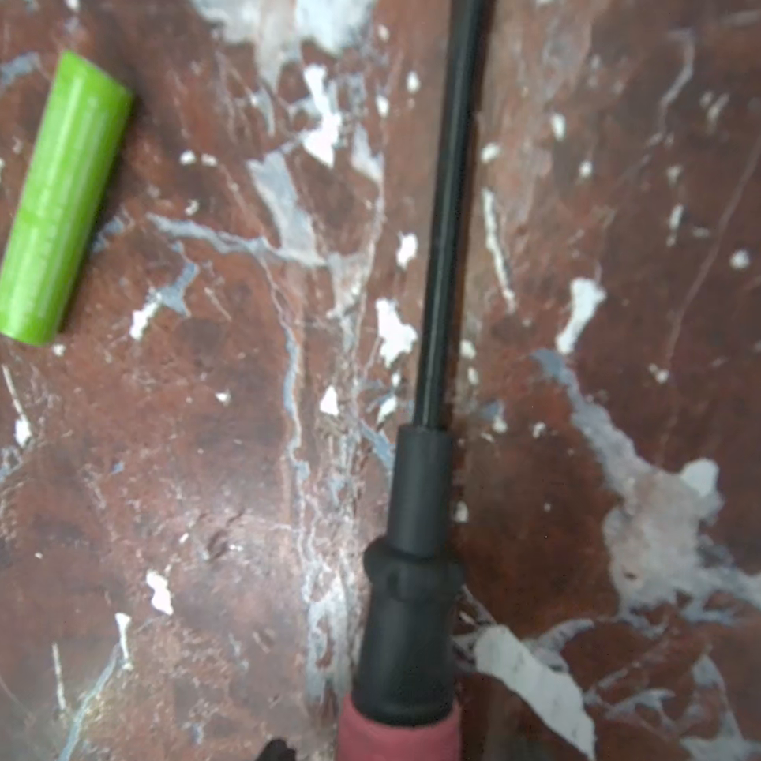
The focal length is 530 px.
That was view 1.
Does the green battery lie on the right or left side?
Left

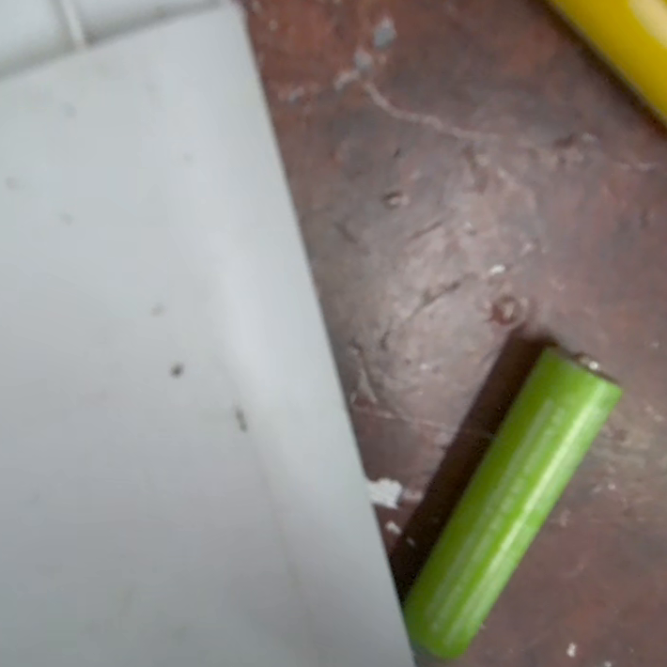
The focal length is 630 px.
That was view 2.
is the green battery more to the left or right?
Right

